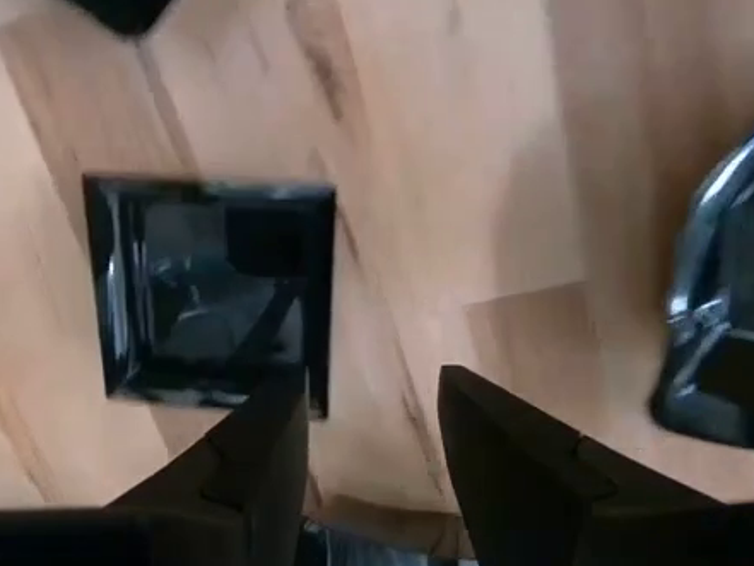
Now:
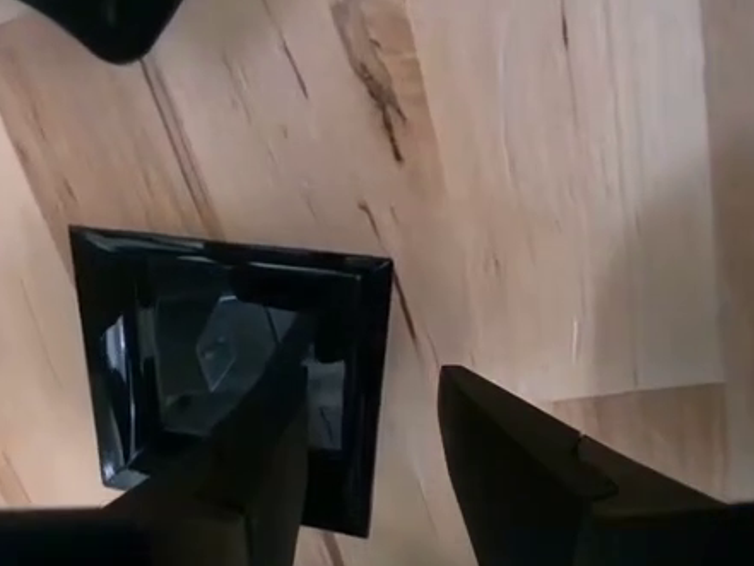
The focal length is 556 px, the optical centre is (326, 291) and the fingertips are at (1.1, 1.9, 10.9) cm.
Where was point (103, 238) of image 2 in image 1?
[108, 186]
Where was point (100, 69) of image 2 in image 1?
[104, 52]
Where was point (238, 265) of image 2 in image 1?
[215, 205]
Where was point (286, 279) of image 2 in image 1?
[253, 212]
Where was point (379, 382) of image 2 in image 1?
[329, 296]
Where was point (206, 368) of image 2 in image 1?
[190, 294]
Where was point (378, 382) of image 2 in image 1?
[329, 296]
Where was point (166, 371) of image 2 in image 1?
[156, 300]
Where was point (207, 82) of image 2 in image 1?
[191, 61]
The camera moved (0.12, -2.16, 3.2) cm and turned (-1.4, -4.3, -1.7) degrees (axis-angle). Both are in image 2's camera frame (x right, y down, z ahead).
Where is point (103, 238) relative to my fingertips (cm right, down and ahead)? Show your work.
Same point in image 1: (108, 186)
Lens distortion: small
Without the rotation = (108, 186) rotated by (1.4, 4.3, 1.7) degrees = (157, 169)
Disparity in y = 169 - 238 = -69 px
Pixels from centre = 169 - 291 = -122 px
Depth = (focal length × move down - pixels from centre × move ahead) / disparity = (556 × (-2.16) - (-122) × 3.2) / (-69) = (-1200.96 - (-390.4)) / (-69) = -810.56 / (-69) = 11.7 cm
Right of the camera = (x - centre x) × depth / focal length = (103 - 326) × 11.7 / 556 = -4.7 cm
Down from the camera = (y - centre y) × depth / focal length = (238 - 291) × 11.7 / 556 = -1.1 cm
From the fingertips = (right, down, depth) - fingertips = (-4.7, -1.1, 11.7) - (1.1, 1.9, 10.9) = (-5.8, -3.0, 0.8) cm
Between the fingers? no
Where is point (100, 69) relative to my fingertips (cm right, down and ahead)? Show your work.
Same point in image 1: (104, 52)
Lens distortion: small
Without the rotation = (104, 52) rotated by (1.4, 4.3, 1.7) degrees = (156, 36)
Disparity in x = 156 - 100 = 56 px
Pixels from centre = 156 - 326 = -170 px
Depth = (focal length × move right - pixels from centre × move ahead) / disparity = (556 × 0.12 - (-170) × 3.2) / 56 = (66.72 - (-544)) / 56 = 610.72 / 56 = 10.9 cm
Right of the camera = (x - centre x) × depth / focal length = (100 - 326) × 10.9 / 556 = -4.4 cm
Down from the camera = (y - centre y) × depth / focal length = (69 - 291) × 10.9 / 556 = -4.4 cm
From the fingertips = (right, down, depth) - fingertips = (-4.4, -4.4, 10.9) - (1.1, 1.9, 10.9) = (-5.5, -6.3, 0.0) cm
Between the fingers? no
